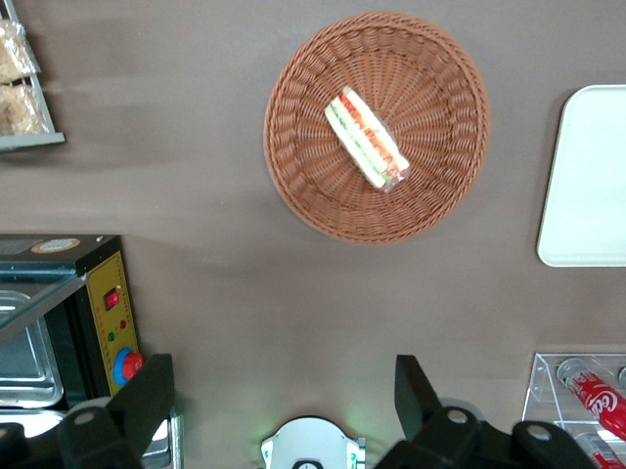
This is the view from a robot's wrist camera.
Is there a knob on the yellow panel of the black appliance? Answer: Yes, there is
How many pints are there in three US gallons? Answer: 24 pints
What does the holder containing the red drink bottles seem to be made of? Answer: Clear plastic
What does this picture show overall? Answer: A robot gripper is above a grey surface holding a wrapped sandwich in a round wicker basket, with a white tray, red drink bottles, a black and yellow appliance and some packaged items around it.
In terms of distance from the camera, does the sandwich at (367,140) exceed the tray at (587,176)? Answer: No.
